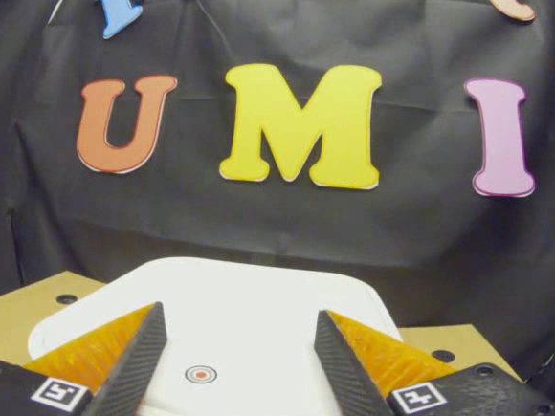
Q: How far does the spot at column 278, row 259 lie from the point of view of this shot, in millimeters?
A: Maybe 664 millimeters.
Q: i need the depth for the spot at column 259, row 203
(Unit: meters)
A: It's about 0.662 meters away.
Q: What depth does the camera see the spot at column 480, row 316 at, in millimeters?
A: About 576 millimeters from the camera.
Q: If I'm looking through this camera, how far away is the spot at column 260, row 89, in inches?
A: It's 25.1 inches away.
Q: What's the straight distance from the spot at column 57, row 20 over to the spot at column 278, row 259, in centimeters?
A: About 122.0 centimeters apart.
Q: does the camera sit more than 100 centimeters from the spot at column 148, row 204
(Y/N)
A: N
